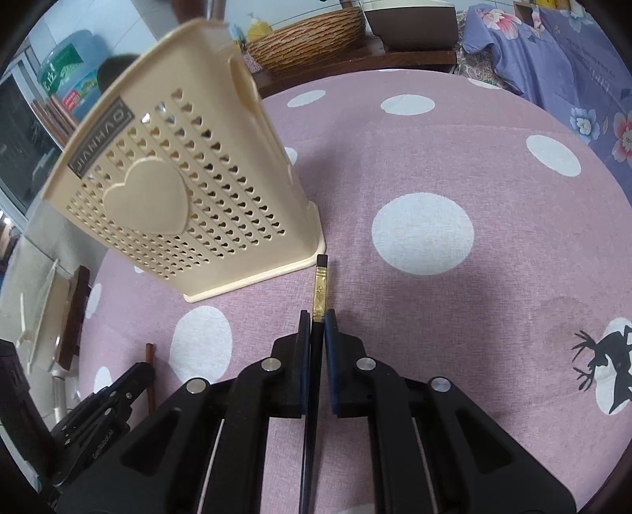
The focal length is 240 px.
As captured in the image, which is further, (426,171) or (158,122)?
(426,171)

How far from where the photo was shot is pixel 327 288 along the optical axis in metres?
0.154

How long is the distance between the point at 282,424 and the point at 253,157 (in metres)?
0.141

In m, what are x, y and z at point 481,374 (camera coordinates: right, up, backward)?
(0.086, -0.062, -0.094)

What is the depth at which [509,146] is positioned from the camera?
0.161 meters

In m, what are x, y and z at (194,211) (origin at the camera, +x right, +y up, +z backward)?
(-0.064, 0.023, -0.114)

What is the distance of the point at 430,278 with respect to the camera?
0.133m

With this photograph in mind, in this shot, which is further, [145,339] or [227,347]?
[145,339]

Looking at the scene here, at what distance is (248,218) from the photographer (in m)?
0.127

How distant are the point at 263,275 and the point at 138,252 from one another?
0.092 m

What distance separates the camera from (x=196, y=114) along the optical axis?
0.073 metres

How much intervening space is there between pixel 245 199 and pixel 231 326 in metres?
0.097

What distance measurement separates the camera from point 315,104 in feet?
1.080

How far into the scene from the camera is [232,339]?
158 millimetres

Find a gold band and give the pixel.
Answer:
(321, 286)

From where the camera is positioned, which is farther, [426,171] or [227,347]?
[426,171]

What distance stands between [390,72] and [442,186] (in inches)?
12.73

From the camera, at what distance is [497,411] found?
0.258 feet
